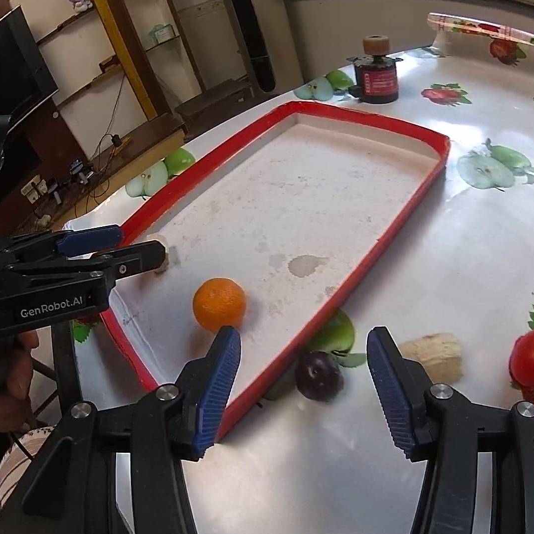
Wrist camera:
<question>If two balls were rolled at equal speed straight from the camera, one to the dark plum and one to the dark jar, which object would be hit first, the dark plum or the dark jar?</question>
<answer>the dark plum</answer>
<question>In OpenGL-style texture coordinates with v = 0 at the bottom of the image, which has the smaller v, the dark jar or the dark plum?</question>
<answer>the dark plum</answer>
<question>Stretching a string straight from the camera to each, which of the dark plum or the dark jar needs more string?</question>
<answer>the dark jar</answer>
